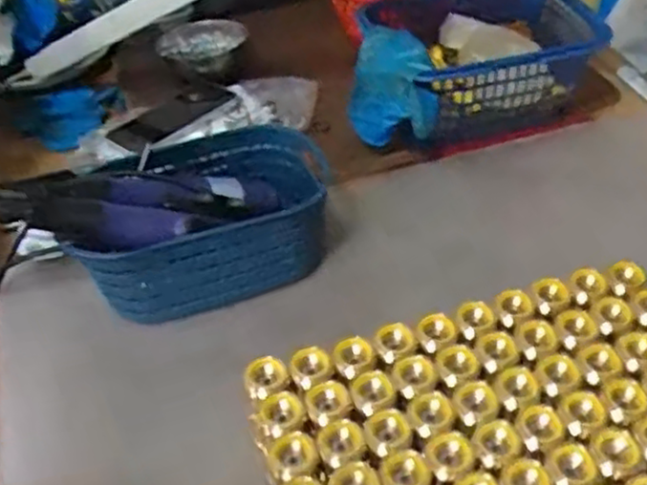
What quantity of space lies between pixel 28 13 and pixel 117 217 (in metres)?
0.394

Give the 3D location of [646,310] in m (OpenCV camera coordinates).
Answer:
(0.239, 0.051, 0.535)

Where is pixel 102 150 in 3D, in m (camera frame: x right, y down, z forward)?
(-0.239, -0.100, 0.791)

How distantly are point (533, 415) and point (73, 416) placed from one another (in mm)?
474

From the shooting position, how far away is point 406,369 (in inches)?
20.01

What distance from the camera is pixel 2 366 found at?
720 millimetres

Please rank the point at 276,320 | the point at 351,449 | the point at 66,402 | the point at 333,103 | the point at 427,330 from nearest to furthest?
the point at 351,449
the point at 427,330
the point at 276,320
the point at 66,402
the point at 333,103

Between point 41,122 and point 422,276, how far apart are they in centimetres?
51.5

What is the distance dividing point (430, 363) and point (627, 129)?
18.30 inches

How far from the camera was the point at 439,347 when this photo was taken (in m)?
0.520

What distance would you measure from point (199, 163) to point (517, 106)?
13.48 inches

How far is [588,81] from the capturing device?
2.555ft

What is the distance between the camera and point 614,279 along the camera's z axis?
1.841 feet

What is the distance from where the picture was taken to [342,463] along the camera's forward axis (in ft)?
1.512

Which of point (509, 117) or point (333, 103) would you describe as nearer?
point (509, 117)

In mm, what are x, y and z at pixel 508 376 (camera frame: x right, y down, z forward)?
(128, 93, 500)

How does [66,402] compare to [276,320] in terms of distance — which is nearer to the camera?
[276,320]

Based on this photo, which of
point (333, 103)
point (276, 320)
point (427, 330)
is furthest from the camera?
point (333, 103)

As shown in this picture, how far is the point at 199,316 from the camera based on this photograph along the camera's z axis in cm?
64.8

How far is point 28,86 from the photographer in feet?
2.867

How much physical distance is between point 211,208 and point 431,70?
0.875 ft

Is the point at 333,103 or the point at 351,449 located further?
the point at 333,103

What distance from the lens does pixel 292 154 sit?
2.364 ft
